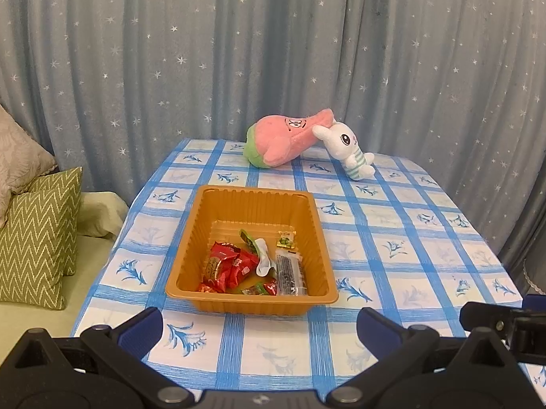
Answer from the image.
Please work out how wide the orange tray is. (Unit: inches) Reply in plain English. roughly 8.5 inches
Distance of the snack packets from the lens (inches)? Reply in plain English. Approximately 17.2 inches.
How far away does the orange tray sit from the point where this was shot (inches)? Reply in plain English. It's 16.0 inches away.
